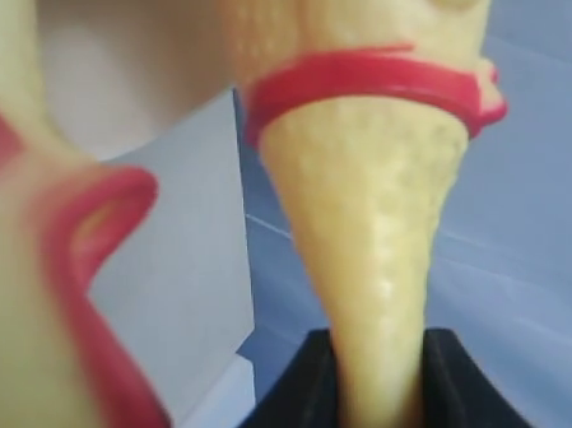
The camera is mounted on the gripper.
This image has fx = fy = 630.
the yellow rubber chicken at pixel (354, 27) relative to gripper = 3 mm left, 64 mm up, 1 mm forward
claw alignment to the red collar = 2 mm left, 57 mm up
